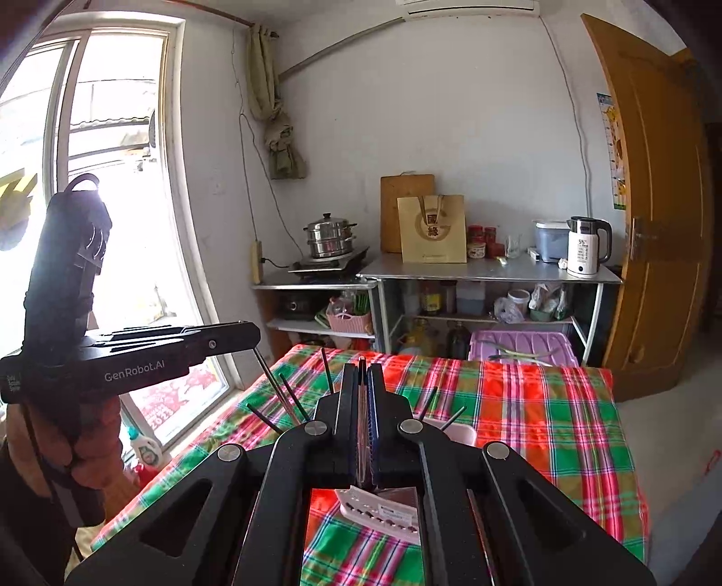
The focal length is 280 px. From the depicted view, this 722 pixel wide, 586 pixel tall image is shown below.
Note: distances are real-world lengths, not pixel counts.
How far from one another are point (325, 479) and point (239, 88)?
180.1cm

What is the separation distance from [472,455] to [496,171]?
1.521 meters

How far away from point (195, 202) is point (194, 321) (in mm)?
636

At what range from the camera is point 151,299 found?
9.980 ft

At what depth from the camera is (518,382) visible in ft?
1.534

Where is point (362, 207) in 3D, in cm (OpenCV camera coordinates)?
(1.9, -56.3, 158.3)

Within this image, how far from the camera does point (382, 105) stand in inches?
50.79

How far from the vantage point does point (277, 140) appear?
1426 mm

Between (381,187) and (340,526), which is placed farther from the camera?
(381,187)

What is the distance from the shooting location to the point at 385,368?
59.4 centimetres

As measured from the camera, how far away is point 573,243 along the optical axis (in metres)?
0.849

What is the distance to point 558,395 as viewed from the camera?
40.5cm

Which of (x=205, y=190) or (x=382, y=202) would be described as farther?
(x=382, y=202)

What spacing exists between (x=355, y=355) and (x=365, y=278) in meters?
0.624

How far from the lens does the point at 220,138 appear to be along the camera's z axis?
3.749ft

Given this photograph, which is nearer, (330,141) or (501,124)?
(501,124)

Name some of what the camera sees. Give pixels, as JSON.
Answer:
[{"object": "white perforated utensil holder", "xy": [456, 433]}, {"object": "window", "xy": [113, 180]}]

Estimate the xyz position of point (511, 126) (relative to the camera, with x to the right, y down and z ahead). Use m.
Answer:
(0.794, -0.921, 1.073)
